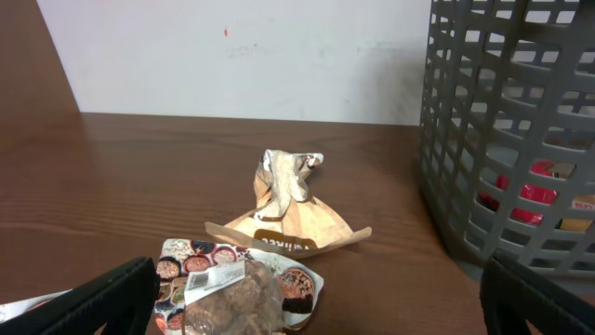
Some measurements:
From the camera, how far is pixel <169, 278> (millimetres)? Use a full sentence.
Pixel <169, 278> lies at roughly 254 millimetres from the camera.
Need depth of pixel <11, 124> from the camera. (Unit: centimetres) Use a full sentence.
Pixel <11, 124> lies at roughly 53.0 centimetres from the camera.
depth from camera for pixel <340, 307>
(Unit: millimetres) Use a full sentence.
Along the camera's viewing axis, pixel <340, 307> is 269 millimetres out.
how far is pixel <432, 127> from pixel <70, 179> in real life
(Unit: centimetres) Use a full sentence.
The estimated distance from pixel <432, 127> to pixel <70, 179> is 50.7 centimetres.
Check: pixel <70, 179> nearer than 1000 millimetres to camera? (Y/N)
Y
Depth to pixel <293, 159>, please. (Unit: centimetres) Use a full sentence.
The distance from the camera to pixel <293, 159> is 37.9 centimetres.
